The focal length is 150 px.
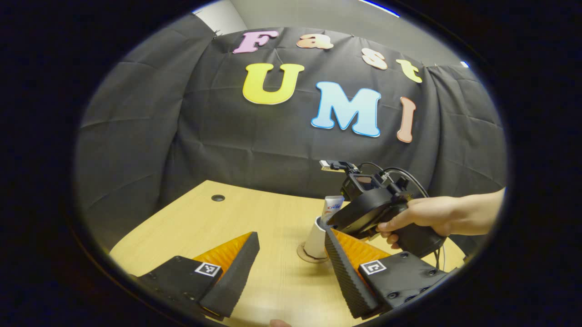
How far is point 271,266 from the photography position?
11.16 inches

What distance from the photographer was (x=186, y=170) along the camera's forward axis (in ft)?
2.795

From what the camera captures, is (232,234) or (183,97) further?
(183,97)

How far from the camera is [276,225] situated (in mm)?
472

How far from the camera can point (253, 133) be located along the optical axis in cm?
77.7

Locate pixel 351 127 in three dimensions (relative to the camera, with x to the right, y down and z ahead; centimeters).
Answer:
(35.0, -26.3, 75.9)

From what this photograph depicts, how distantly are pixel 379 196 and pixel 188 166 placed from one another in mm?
1078

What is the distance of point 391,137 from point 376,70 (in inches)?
21.32

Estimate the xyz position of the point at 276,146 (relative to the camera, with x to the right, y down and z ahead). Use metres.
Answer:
(-0.079, -0.132, 0.793)

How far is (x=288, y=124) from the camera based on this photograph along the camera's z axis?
76.3 cm

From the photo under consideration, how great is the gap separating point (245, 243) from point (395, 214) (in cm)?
20.6

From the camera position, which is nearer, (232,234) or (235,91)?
(232,234)

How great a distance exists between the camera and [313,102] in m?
0.728

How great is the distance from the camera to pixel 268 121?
2.489ft

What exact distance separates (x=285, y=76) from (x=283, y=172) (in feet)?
2.136

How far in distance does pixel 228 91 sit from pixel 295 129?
0.499m

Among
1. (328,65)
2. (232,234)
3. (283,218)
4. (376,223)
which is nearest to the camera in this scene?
(376,223)

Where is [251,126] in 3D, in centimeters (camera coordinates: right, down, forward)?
(-22.3, -26.2, 76.7)

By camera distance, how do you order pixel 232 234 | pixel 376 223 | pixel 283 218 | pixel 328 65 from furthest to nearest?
pixel 328 65, pixel 283 218, pixel 232 234, pixel 376 223

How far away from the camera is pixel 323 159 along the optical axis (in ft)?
2.642

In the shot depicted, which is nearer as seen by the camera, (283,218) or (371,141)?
(283,218)

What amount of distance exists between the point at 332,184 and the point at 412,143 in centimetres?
69.8

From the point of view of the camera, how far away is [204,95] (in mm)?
715
